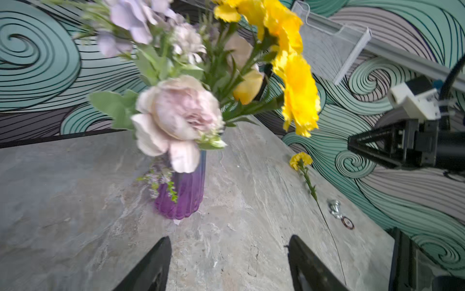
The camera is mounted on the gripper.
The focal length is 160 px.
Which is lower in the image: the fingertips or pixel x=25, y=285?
Pixel x=25, y=285
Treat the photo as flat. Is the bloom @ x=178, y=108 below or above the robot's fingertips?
Above
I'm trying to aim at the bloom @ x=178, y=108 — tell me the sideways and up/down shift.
Left by 3.4 cm, up by 6.1 cm
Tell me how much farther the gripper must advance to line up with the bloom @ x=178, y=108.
4.6 cm
